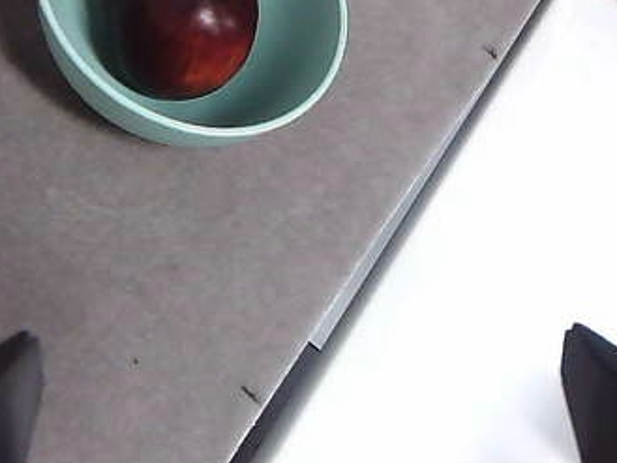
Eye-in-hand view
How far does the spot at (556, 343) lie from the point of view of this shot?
400 mm.
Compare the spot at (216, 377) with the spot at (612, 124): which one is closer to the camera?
The spot at (216, 377).
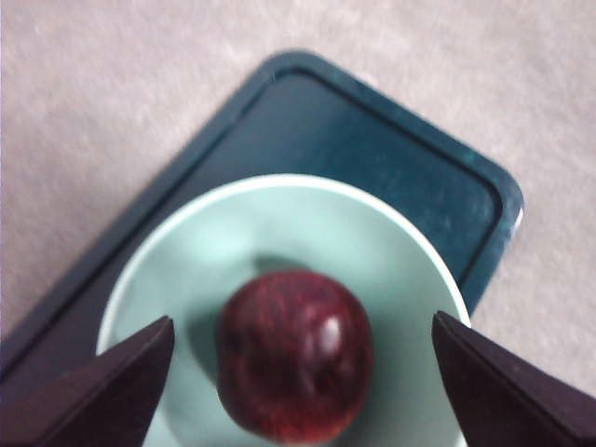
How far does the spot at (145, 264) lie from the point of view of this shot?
148 mm.
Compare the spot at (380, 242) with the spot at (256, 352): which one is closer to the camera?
The spot at (256, 352).
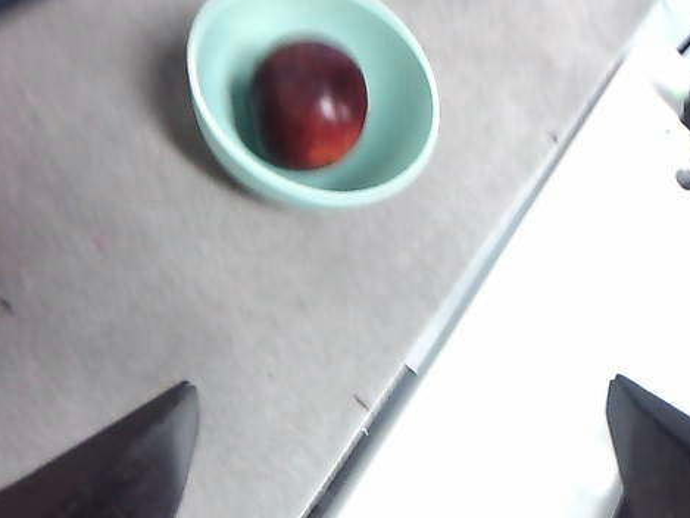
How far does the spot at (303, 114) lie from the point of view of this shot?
306 mm.
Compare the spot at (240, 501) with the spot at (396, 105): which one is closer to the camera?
The spot at (240, 501).
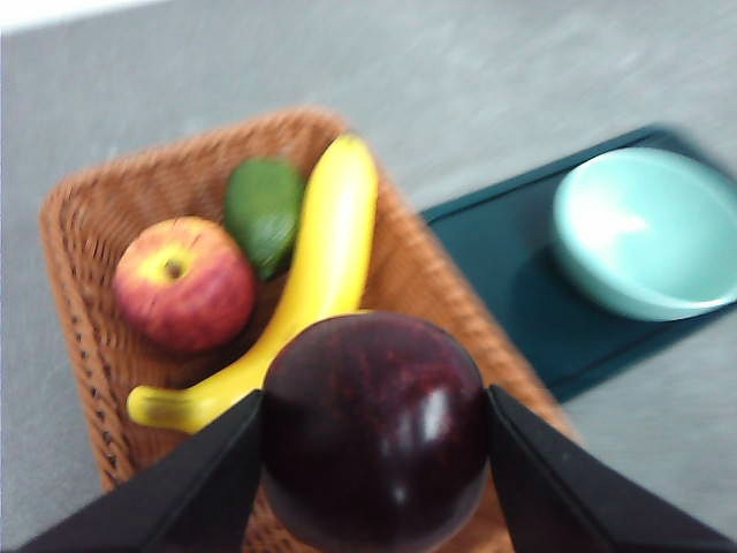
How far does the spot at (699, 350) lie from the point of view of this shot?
344 mm.
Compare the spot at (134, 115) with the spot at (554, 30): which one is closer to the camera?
The spot at (134, 115).
